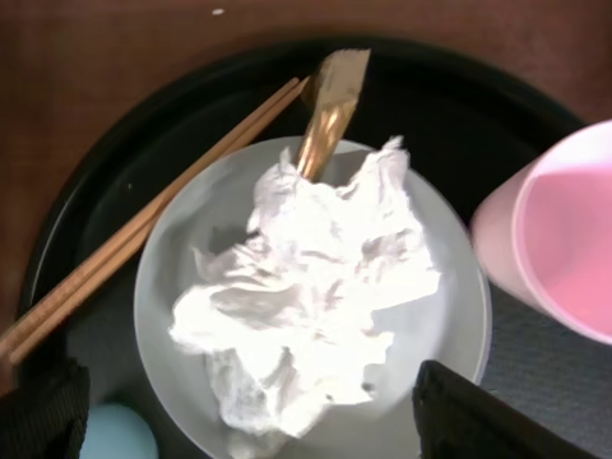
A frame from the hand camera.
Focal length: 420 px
the black tray at (477,123) approach depth from fingertips:
15.8 cm
range to the pink cup at (565,228) from gripper tips:
20.8 cm
jaw alignment to the black tray at (477,123):
right 12.4 cm / up 3.1 cm
